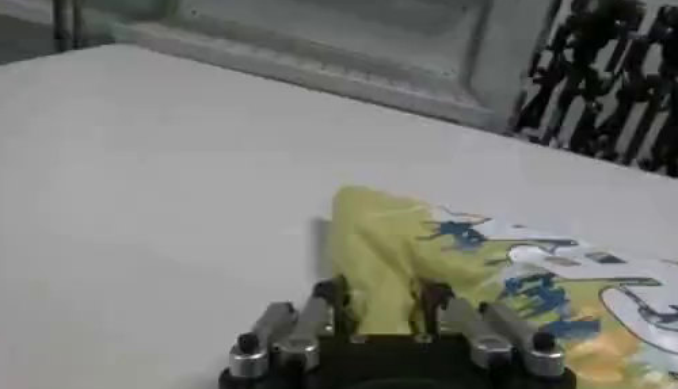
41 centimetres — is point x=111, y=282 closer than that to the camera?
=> Yes.
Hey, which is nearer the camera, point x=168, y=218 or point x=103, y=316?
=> Point x=103, y=316.
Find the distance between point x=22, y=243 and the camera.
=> About 19.2 centimetres.
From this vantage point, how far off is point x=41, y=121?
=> About 29.2 centimetres.
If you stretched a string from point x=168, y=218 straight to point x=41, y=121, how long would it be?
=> About 13.7 centimetres.
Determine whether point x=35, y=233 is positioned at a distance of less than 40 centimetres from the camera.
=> Yes.
